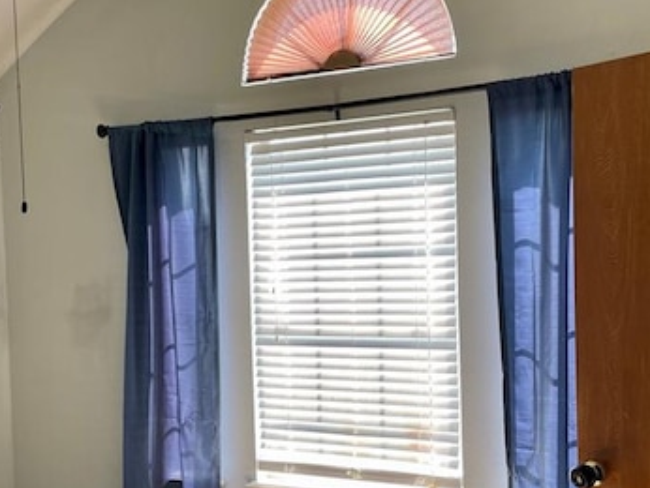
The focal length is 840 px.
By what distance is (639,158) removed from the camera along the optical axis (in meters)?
2.06

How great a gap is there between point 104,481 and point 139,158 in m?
1.38

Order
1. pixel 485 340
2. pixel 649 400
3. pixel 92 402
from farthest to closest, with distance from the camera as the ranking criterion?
pixel 92 402, pixel 485 340, pixel 649 400

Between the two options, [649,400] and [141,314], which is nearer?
[649,400]

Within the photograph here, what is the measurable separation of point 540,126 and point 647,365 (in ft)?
3.02

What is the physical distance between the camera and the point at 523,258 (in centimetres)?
270

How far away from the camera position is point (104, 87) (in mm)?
3442

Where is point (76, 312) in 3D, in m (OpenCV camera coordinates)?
(-1.07, 0.29, 3.50)

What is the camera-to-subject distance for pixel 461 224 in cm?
289

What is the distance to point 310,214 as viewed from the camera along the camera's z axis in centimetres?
310

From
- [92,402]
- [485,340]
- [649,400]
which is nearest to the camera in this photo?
[649,400]

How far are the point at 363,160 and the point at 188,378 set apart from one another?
1.06 metres

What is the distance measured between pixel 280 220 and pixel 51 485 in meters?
1.60

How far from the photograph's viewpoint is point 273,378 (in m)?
3.17

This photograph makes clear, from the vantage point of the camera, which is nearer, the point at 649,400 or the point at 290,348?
the point at 649,400

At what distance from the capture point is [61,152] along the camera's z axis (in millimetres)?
3522

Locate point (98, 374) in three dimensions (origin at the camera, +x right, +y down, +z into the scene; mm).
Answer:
(-960, 553, 3453)

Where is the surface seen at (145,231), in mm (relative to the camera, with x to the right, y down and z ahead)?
(-703, -48, 3233)

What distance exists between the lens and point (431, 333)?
2.93 m

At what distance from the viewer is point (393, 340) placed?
2.98 m

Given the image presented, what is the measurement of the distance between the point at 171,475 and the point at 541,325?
5.01 feet

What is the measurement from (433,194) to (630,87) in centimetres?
94
